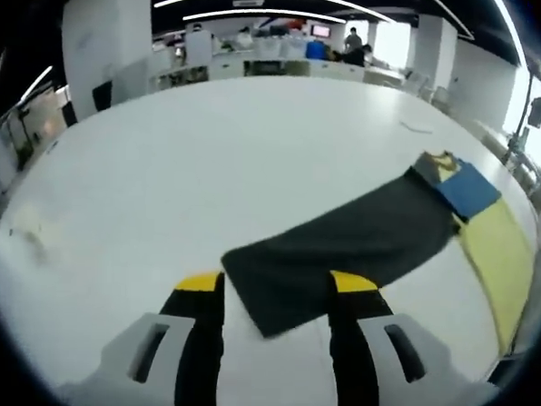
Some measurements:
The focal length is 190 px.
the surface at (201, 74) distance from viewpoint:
2.64m
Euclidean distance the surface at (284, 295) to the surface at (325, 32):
5.73m
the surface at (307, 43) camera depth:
1.70m
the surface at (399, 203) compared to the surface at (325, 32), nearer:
The surface at (399, 203)
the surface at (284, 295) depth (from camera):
0.15m
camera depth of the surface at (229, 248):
0.18m
